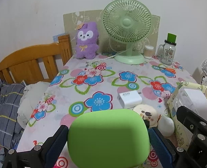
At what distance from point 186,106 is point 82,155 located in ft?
0.717

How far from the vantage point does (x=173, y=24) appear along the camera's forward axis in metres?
0.495

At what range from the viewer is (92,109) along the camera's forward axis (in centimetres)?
28.2

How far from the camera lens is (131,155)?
8.3cm

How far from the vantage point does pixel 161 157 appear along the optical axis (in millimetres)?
63

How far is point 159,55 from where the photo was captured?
58.6 cm

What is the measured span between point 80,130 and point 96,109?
18.3cm

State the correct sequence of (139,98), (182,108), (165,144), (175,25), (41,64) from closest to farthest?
1. (165,144)
2. (182,108)
3. (139,98)
4. (175,25)
5. (41,64)

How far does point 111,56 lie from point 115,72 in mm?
197

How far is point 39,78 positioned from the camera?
2.496ft

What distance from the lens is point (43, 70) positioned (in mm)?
743

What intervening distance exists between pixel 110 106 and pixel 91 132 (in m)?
0.194

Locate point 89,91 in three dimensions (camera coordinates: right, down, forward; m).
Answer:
(-0.047, 0.025, 0.348)

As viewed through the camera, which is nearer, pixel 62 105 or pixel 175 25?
pixel 62 105

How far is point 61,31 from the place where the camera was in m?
0.583

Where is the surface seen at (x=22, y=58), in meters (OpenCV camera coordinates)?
(-0.645, -0.232, 0.637)

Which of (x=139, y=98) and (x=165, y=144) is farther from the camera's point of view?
(x=139, y=98)

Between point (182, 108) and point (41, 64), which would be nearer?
point (182, 108)

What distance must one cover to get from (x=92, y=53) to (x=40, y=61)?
1.419 feet

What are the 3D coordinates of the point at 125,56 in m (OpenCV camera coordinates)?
(0.115, -0.150, 0.540)

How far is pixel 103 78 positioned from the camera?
41.1 cm

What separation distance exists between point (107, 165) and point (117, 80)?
330 mm

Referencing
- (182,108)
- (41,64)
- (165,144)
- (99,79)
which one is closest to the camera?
(165,144)
